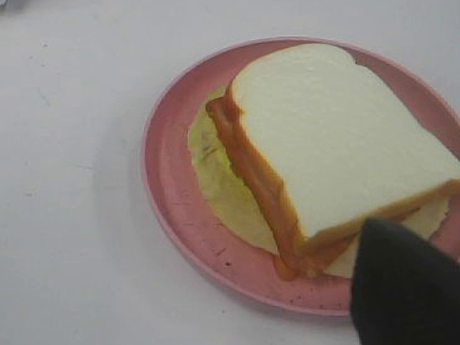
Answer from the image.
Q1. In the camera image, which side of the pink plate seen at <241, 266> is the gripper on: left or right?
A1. Left

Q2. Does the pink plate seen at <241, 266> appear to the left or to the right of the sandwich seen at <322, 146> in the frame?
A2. Left

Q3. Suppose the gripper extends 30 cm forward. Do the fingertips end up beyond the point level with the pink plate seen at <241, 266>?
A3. Yes

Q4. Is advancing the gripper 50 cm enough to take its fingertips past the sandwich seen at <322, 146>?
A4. Yes

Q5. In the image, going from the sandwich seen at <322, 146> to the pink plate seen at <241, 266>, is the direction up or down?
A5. Down

